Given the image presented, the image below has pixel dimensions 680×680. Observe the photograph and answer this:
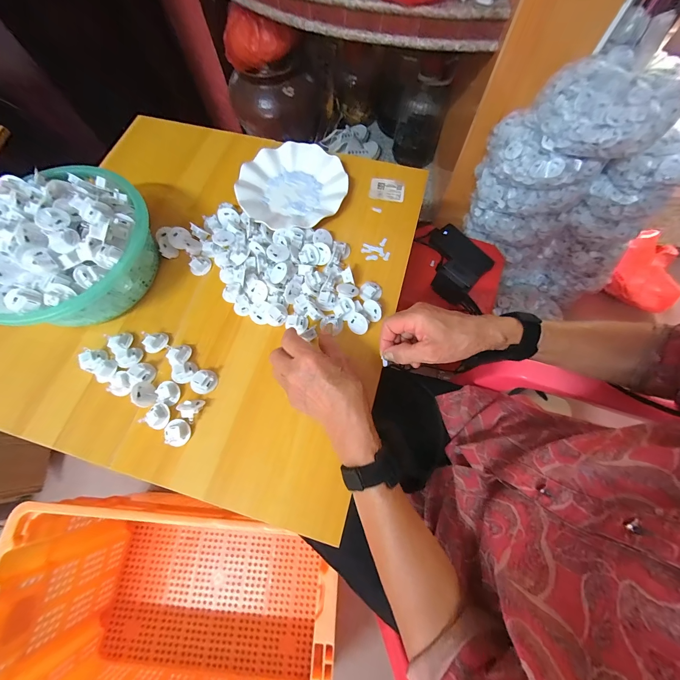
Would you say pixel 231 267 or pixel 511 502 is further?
pixel 231 267

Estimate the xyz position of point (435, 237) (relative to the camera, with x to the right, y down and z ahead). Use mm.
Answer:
(237, -255, 726)

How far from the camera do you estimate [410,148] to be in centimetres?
109.3

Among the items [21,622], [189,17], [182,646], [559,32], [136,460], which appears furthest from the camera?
[189,17]

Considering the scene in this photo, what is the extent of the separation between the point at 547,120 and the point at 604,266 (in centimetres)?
45.8

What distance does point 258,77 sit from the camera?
910 mm

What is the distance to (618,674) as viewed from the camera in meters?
0.161

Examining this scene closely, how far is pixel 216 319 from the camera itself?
1.406 ft

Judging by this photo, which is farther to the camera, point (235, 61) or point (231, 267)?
point (235, 61)

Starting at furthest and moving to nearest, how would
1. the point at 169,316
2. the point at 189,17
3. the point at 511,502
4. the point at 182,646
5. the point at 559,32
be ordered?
the point at 189,17, the point at 182,646, the point at 559,32, the point at 169,316, the point at 511,502

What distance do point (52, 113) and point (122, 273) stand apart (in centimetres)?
52.5

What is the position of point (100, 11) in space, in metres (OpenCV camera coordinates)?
(-0.659, -0.905, 0.801)

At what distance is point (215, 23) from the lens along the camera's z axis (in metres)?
0.904

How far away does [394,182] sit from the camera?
0.518m

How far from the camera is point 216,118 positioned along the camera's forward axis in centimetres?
111.7

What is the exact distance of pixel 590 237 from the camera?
0.737 meters

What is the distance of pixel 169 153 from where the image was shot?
0.528 meters

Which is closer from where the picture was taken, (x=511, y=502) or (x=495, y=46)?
(x=511, y=502)

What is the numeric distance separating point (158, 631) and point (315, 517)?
2.465 ft

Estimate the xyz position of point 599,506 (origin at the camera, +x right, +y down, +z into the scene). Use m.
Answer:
(0.217, 0.139, 0.243)

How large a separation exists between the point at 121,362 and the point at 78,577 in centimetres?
60.4

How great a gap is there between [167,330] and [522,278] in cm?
102.2

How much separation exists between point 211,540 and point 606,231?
4.153ft
